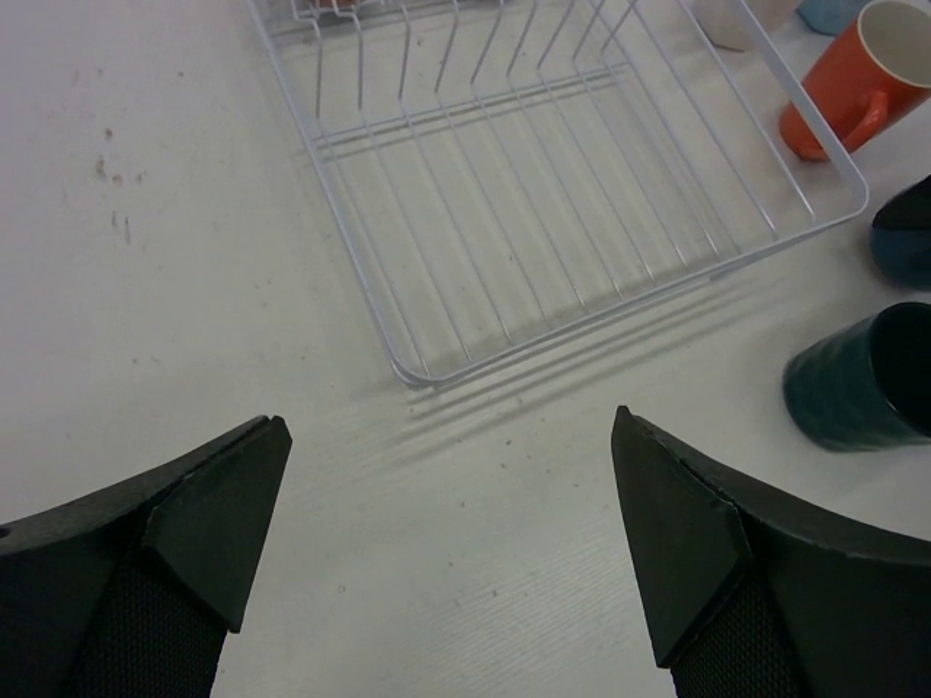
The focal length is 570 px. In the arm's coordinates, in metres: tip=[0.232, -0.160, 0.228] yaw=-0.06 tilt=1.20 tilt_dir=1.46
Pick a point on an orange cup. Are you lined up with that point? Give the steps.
Orange cup: at (870, 76)
Going straight down, the gripper lands at: (404, 516)
Error right in the image ≈ 0.314 m
Error up in the image ≈ 0.301 m
Image right, in the arm's axes = (cos(yaw), sin(yaw)) = (cos(-0.06), sin(-0.06)) = (0.998, -0.060)
Image up, in the arm's axes = (-sin(yaw), cos(yaw)) = (0.060, 0.998)
Move = error right × image right + error up × image up = 0.314 × (0.998, -0.060) + 0.301 × (0.060, 0.998) = (0.331, 0.282) m
Target = tip + move = (0.232, -0.160) + (0.331, 0.282) = (0.563, 0.122) m
Length of the move = √(0.331² + 0.282²) = 0.435 m
Lined up (within 0.02 m)? 0.435 ≥ 0.02, so no
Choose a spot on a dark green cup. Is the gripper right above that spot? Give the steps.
Dark green cup: at (858, 388)
Going straight down, the gripper lands at: (404, 516)
Error right in the image ≈ 0.272 m
Error up in the image ≈ 0.073 m
Image right, in the arm's axes = (cos(yaw), sin(yaw)) = (cos(-0.06), sin(-0.06)) = (0.998, -0.060)
Image up, in the arm's axes = (-sin(yaw), cos(yaw)) = (0.060, 0.998)
Move = error right × image right + error up × image up = 0.272 × (0.998, -0.060) + 0.073 × (0.060, 0.998) = (0.276, 0.057) m
Target = tip + move = (0.232, -0.160) + (0.276, 0.057) = (0.508, -0.103) m
Length of the move = √(0.276² + 0.057²) = 0.282 m
Lined up (within 0.02 m)? 0.282 ≥ 0.02, so no
